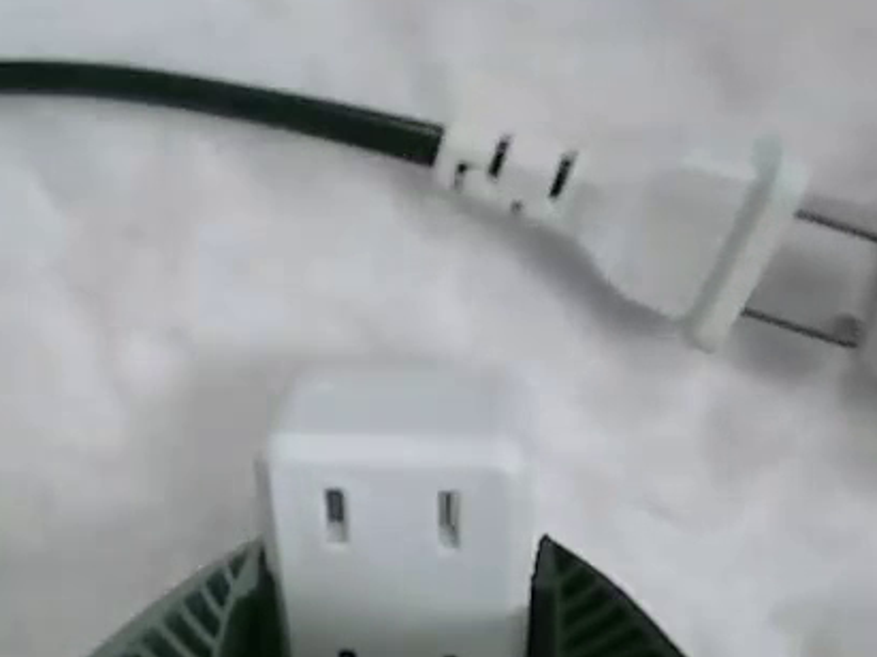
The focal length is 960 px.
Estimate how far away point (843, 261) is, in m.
0.119
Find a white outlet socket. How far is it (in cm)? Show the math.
Location: (397, 523)
Opposite edges: (277, 578), (533, 563)
Apparent size = √((533 − 277)² + (578 − 563)²) = 256 px
Physical size ≈ 2.9 cm
Distance = focal length × physical size ÷ apparent size = 960 × 2.9 ÷ 256 = 10.9 cm
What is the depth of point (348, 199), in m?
0.121
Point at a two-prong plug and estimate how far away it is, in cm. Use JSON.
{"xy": [690, 233], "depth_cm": 11.0}
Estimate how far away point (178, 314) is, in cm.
12.8
